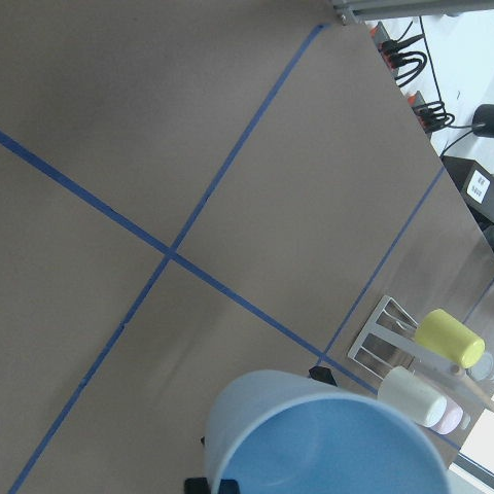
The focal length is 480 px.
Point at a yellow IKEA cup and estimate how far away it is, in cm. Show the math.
Position in the image: (440, 333)
Opposite edges: (440, 354), (462, 323)
Apparent size = sqrt((462 - 440)**2 + (354 - 323)**2) = 38 px
True size ~ 6.5 cm
Distance from the camera = focal length * true size / apparent size = 480 * 6.5 / 38 = 82.1 cm
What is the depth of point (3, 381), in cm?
51.5
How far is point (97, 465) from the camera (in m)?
0.621
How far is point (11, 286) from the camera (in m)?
0.489
